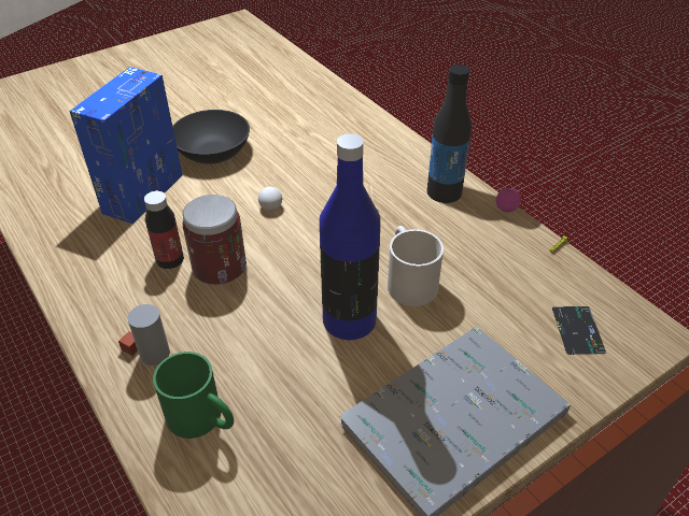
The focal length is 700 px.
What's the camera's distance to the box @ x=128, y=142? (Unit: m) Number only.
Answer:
1.065
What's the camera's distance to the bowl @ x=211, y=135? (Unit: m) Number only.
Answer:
1.304
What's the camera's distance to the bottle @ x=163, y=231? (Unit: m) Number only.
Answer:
1.010
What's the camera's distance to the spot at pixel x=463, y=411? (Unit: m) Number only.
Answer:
0.854
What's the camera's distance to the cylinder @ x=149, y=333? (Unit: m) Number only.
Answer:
0.886
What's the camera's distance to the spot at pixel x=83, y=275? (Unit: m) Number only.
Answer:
1.051
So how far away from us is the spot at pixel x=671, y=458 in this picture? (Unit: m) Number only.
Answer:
0.971
